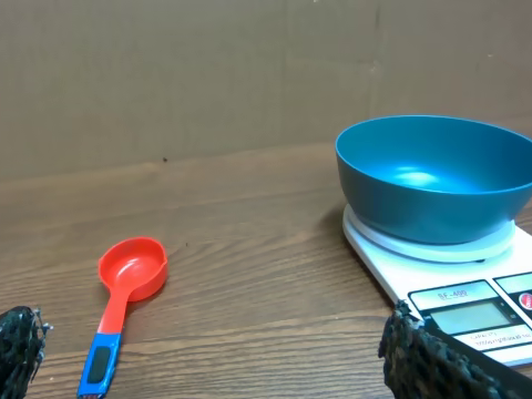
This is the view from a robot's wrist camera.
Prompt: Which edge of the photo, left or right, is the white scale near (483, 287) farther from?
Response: Left.

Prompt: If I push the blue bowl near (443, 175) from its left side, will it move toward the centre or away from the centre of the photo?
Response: Away from the centre.

